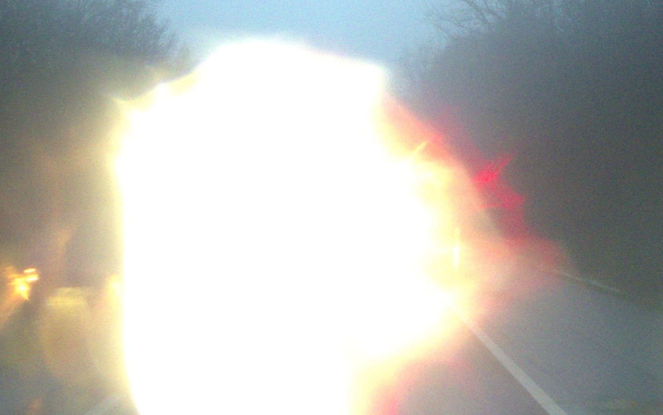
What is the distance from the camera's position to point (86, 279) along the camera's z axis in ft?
72.3

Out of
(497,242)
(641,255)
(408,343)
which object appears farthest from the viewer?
(641,255)

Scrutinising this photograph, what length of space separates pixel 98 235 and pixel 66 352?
162 centimetres

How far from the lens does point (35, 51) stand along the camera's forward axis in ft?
157

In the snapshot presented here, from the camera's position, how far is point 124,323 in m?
22.1

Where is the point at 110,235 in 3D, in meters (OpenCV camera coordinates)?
(-2.99, 0.37, 22.28)

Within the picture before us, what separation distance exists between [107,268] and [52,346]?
127 centimetres

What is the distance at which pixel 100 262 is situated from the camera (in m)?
22.2

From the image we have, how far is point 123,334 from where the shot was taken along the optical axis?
72.4ft

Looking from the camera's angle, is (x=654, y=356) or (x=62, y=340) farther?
(x=62, y=340)

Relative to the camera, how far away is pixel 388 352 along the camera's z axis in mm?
24451

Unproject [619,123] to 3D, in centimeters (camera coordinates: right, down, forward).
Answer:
(984, -286, 5602)

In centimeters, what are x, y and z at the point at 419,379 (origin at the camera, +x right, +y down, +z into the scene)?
(129, 253, 2424)

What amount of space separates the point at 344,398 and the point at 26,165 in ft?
94.0

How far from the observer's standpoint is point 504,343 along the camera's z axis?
17984 mm

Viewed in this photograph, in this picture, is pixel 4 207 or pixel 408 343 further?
pixel 4 207

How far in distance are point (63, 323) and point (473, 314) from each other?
5.84 meters

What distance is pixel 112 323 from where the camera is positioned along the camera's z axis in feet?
72.4

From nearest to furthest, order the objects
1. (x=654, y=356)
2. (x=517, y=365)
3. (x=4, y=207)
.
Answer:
(x=654, y=356) → (x=517, y=365) → (x=4, y=207)

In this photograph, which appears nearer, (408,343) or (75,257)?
(75,257)

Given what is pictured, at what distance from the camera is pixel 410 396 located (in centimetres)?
2432

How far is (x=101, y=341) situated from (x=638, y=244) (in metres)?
33.5

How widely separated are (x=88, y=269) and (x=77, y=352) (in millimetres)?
1117
